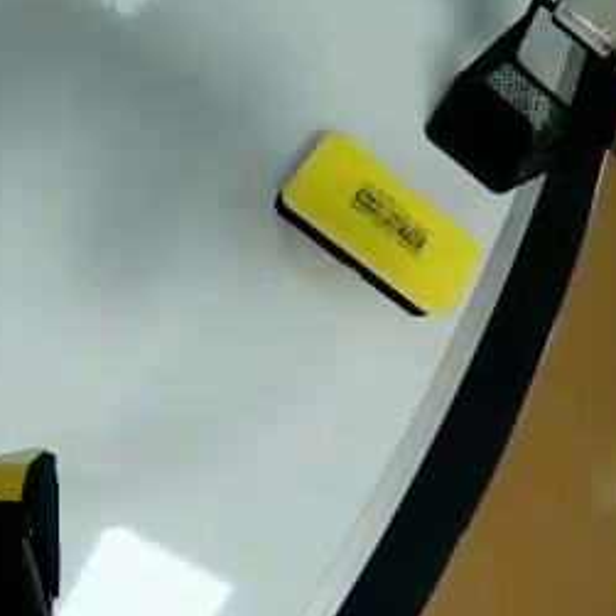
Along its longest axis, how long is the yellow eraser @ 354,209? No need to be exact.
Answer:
4 inches
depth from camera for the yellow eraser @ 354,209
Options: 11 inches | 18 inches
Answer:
11 inches
